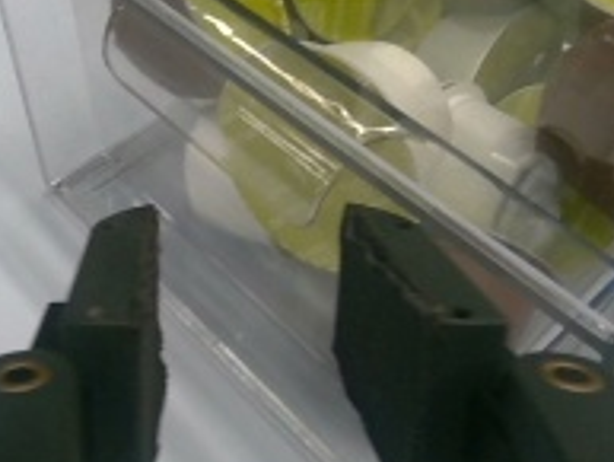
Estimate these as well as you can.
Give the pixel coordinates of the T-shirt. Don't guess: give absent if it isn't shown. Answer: absent
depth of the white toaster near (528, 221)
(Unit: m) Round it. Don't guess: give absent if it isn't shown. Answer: absent
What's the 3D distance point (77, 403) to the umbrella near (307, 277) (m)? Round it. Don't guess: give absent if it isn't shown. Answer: absent
i need the depth for point (27, 428)
(Unit: m) Round it. Answer: The depth is 0.06 m.
In this photo, does point (49, 144) lie less than 0.1 m from the point the shot was taken from? Answer yes or no. Answer: no
